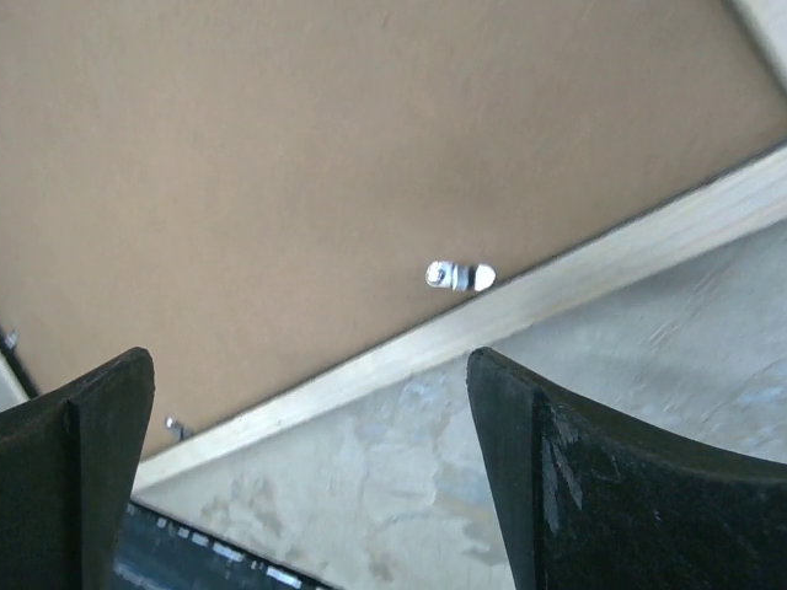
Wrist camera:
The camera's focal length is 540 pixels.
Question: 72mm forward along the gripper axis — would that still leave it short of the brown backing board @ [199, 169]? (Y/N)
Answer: Y

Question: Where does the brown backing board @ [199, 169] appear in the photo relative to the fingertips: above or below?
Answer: above

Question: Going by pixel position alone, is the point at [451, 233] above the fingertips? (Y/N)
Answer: Y

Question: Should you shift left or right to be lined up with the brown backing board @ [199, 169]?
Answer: left

